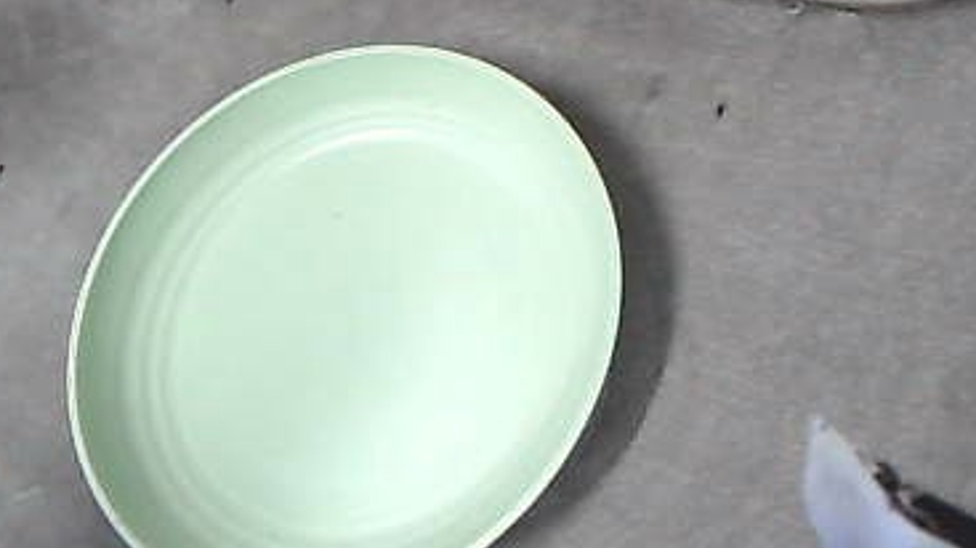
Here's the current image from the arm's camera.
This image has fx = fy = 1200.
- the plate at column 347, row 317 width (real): 0.196 m.
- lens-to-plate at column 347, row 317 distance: 0.411 m.
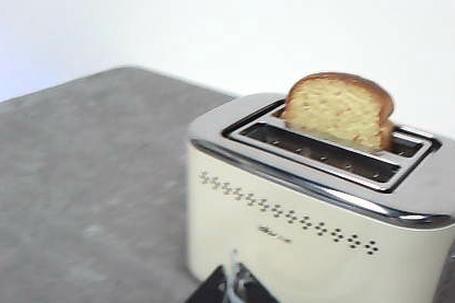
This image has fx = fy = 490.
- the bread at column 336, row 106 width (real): 0.059 m.
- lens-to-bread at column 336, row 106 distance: 0.445 m.
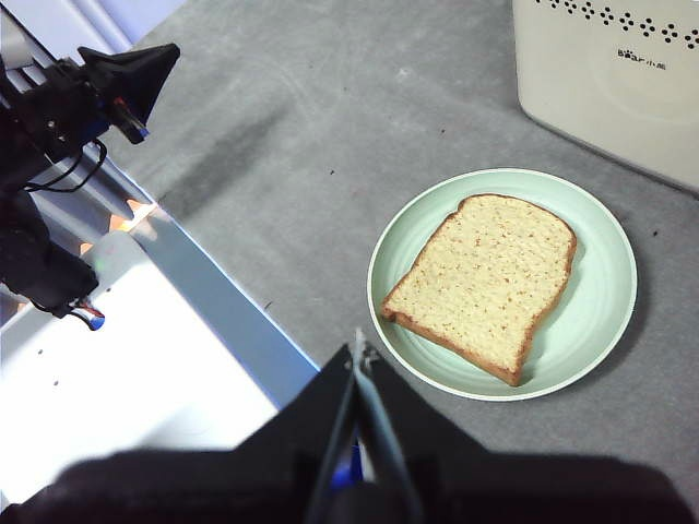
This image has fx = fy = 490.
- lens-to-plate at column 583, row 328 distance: 0.360 m.
